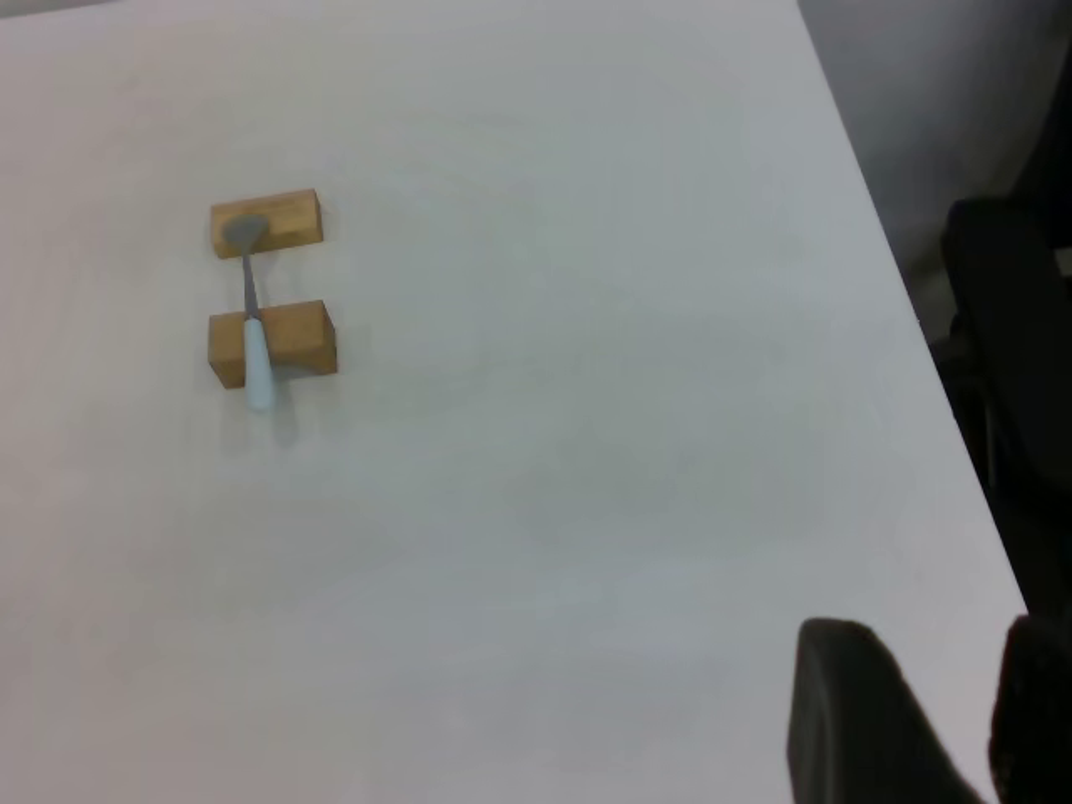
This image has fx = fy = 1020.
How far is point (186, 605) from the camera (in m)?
0.494
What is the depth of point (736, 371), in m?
0.548
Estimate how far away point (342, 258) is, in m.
0.595
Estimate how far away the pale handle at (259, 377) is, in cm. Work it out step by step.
True size ≈ 5.0 cm
Edges: (259, 320), (259, 411)
Apparent size = 411 - 320 = 91 px
Depth = focal length * true size / apparent size = 1020 * 5.0 / 91 = 56.0 cm
